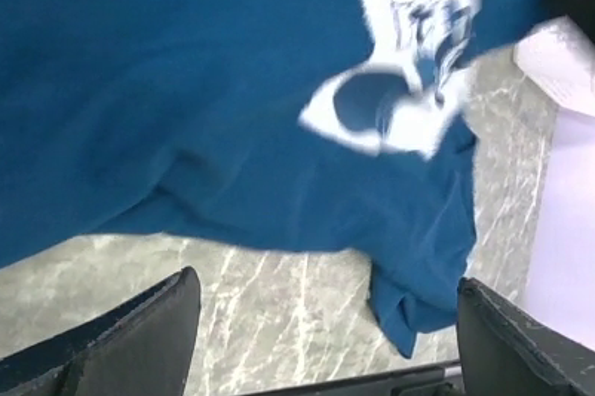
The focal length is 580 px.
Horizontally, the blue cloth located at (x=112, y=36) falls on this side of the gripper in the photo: left
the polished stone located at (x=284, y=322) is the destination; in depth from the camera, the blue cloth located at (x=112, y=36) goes farther
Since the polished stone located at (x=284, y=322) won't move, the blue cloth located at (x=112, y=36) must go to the right in the image to meet it.
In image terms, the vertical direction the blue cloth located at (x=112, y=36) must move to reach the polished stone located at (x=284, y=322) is down.
